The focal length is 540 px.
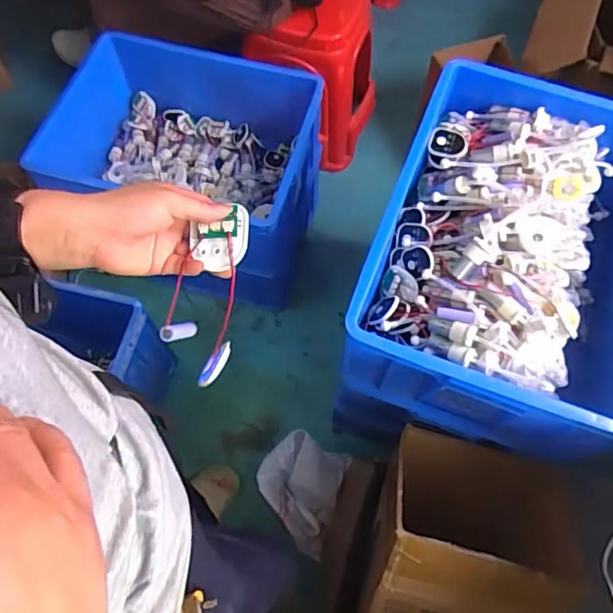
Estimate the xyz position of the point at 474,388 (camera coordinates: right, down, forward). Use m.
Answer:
(0.219, 0.107, 0.703)

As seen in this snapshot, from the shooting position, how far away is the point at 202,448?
4.527ft

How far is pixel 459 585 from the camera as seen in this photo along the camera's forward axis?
0.795 meters

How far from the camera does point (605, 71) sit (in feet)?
4.155

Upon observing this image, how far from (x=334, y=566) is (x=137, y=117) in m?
1.211

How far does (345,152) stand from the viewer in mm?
1711

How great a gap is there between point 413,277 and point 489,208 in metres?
0.157

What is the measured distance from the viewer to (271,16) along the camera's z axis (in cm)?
129.1

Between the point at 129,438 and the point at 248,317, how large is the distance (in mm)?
1094

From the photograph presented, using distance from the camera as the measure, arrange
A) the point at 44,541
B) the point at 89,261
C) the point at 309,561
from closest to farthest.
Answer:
1. the point at 44,541
2. the point at 89,261
3. the point at 309,561

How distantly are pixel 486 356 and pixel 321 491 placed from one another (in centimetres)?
62.0

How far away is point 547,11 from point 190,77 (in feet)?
3.348

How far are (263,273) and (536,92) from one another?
2.261ft

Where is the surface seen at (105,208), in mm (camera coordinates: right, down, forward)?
(-152, -74, 407)

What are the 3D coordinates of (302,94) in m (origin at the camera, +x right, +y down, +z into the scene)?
(-0.009, -0.507, 1.265)

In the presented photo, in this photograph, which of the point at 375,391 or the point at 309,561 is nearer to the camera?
the point at 375,391

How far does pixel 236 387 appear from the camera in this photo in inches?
57.52

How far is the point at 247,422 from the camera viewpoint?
1426 millimetres

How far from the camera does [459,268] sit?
74.6 cm

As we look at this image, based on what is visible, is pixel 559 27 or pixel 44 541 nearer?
pixel 44 541

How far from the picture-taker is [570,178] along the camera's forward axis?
799mm

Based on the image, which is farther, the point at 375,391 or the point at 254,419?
the point at 254,419

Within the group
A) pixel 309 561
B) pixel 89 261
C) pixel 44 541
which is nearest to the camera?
pixel 44 541
